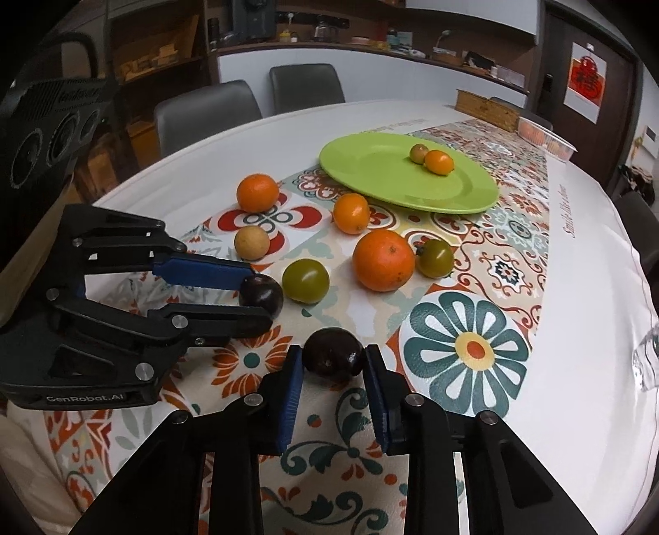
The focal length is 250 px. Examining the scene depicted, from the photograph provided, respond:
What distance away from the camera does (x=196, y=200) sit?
24.6cm

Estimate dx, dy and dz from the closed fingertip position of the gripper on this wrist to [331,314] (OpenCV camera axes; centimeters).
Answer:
(-0.2, -1.8, 2.5)

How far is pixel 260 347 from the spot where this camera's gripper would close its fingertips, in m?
0.04

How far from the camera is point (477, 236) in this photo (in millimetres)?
208

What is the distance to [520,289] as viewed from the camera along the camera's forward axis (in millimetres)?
167

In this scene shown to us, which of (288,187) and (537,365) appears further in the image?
(288,187)

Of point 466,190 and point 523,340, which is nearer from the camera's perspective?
point 523,340

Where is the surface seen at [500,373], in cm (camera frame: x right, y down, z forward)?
(10.3, 5.5, 12.5)

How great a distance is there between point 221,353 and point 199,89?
917 millimetres

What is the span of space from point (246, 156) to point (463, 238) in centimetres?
30.8

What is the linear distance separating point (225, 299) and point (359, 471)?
132 millimetres

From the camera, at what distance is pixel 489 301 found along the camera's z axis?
0.521 ft

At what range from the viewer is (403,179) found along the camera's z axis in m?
0.26

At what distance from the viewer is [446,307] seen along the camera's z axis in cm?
15.7

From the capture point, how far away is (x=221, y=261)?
132 mm

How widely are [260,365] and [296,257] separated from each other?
0.09 meters

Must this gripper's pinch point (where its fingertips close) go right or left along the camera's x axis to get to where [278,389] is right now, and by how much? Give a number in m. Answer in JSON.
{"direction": "left", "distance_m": 0.021}

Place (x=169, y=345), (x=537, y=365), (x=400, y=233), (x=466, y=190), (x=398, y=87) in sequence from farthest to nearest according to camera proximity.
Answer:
(x=398, y=87) > (x=466, y=190) > (x=400, y=233) > (x=537, y=365) > (x=169, y=345)

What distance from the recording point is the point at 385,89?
1289 millimetres

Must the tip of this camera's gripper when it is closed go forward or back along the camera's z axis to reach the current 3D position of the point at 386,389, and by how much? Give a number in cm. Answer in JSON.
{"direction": "back", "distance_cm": 4.7}

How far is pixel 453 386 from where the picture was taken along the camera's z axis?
12.3 cm

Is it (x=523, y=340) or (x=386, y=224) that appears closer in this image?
(x=523, y=340)

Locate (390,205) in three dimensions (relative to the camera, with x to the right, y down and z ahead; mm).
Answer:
(55, -76, 234)

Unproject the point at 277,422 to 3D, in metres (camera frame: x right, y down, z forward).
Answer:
(-0.017, 0.043, 0.069)

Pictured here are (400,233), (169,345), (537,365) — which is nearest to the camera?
(169,345)

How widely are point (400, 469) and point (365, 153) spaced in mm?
334

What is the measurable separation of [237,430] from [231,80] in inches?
43.41
